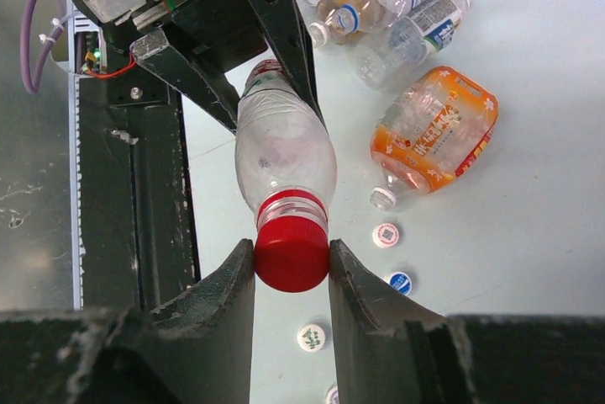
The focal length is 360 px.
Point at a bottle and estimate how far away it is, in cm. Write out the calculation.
Location: (285, 157)
Opposite edges: (237, 175), (335, 175)
Apparent size = 335 − 237 = 98 px
Real size ≈ 5.1 cm
Depth = focal length × real size / apparent size = 360 × 5.1 / 98 = 18.7 cm
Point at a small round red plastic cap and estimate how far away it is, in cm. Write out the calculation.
Location: (292, 243)
Opposite edges: (291, 216), (291, 291)
Apparent size = 291 − 216 = 75 px
Real size ≈ 2.8 cm
Depth = focal length × real size / apparent size = 360 × 2.8 / 75 = 13.4 cm
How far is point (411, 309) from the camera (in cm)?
7.8
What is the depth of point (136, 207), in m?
0.416
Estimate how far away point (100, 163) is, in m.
0.424
